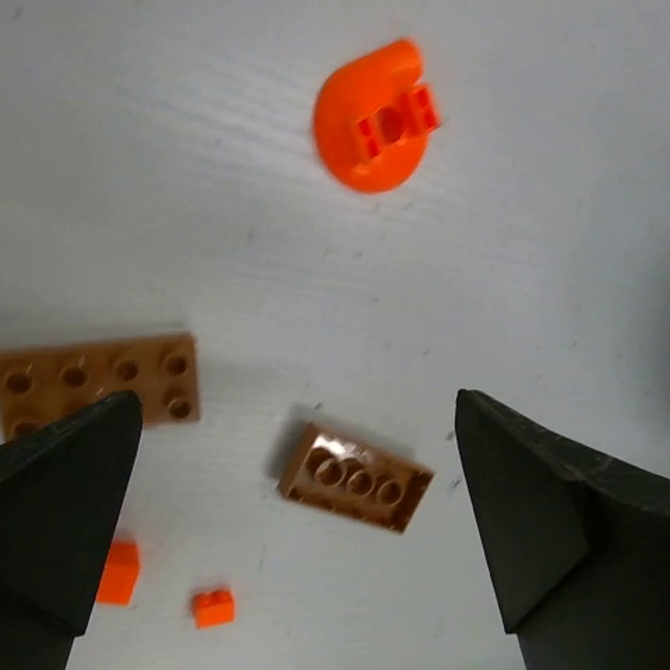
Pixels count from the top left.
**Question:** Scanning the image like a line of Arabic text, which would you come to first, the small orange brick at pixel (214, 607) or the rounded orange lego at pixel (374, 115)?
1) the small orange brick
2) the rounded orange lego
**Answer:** 2

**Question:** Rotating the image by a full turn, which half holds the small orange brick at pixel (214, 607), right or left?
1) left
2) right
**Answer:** 1

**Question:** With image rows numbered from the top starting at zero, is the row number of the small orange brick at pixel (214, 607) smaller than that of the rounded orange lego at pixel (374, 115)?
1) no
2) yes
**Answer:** 1

